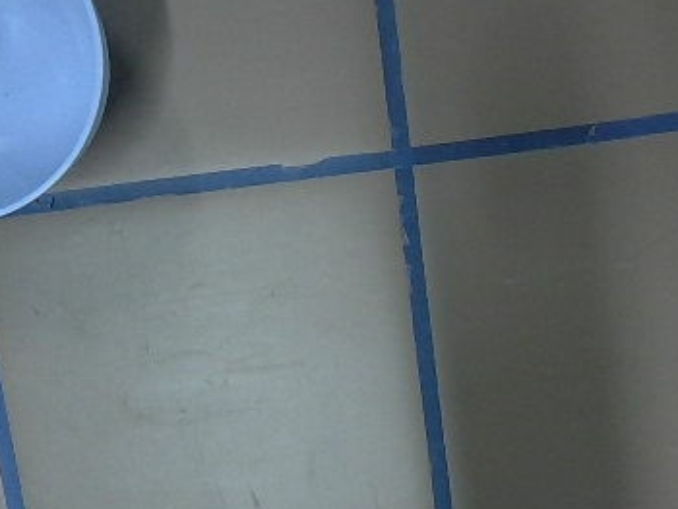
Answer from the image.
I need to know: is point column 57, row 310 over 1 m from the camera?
no

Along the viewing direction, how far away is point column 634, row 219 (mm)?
Point column 634, row 219 is at a depth of 479 mm.

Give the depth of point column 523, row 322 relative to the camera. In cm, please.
The camera is separated from point column 523, row 322 by 48.8 cm.

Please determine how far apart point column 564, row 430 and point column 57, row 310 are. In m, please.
A string stretched from point column 564, row 430 to point column 57, row 310 would measure 0.288 m.

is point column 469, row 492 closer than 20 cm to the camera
no

